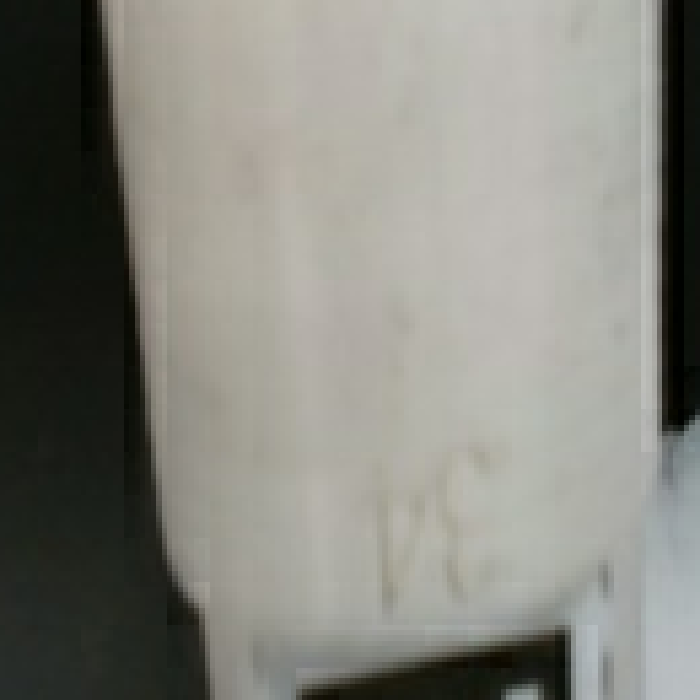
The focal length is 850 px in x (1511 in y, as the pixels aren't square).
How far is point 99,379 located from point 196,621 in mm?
21

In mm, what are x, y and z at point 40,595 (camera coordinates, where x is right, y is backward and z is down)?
(-37, -103, 17)

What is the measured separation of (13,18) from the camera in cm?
9.1

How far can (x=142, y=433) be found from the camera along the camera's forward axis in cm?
10.1

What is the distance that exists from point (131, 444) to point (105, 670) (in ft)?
0.057

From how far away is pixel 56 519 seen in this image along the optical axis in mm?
101

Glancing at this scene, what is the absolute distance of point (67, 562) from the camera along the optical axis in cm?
10.3

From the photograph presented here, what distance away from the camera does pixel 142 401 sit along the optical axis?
0.328ft

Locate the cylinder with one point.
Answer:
(374, 228)

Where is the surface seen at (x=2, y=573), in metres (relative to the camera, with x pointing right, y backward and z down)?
(-0.041, -0.102, 0.015)

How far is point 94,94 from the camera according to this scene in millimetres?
93

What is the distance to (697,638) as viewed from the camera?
11.2cm

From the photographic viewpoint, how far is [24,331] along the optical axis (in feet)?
0.319
